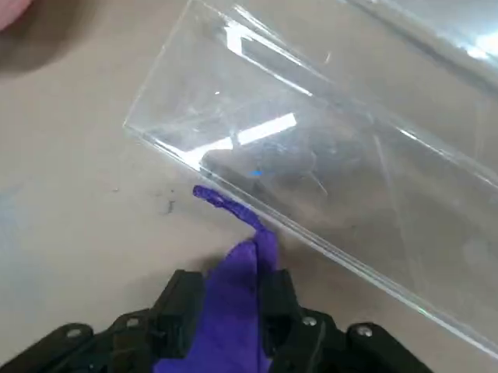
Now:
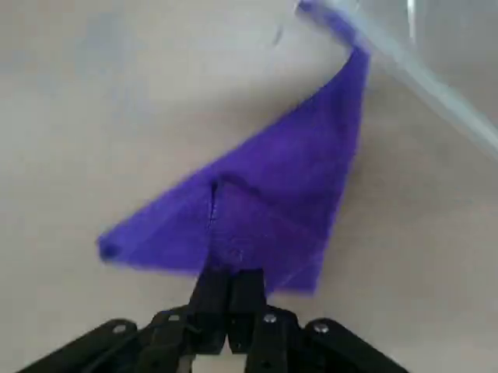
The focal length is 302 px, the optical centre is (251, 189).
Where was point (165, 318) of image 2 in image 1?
on the gripper
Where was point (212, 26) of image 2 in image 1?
[103, 208]
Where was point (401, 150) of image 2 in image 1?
hidden
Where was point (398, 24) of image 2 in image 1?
[291, 194]
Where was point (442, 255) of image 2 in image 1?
out of view
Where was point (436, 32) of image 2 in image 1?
[330, 198]
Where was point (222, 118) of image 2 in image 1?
[123, 297]
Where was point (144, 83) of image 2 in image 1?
[36, 266]
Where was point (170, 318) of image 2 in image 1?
on the gripper
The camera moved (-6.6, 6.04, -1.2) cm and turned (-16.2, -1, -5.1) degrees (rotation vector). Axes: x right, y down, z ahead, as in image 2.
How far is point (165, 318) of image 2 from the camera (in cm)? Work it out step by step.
Match in image 1: it moves with the camera, so can't triangulate
Depth by eye ~ 10.3 cm
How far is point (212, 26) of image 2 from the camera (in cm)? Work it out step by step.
Match in image 1: (103, 208)
Lens distortion: small
Without the rotation = (103, 208) rotated by (16.2, 1, 5.1) degrees = (108, 108)
Parallax in x = 108 - 212 = -104 px
Pixels from centre = 108 - 251 = -143 px
Depth = (focal length * move right - pixels from centre * move ahead) / parallax = (302 * (-6.6) - (-143) * (-1.2)) / (-104) = (-1993.2 - 171.6) / (-104) = -2164.8 / (-104) = 20.8 cm
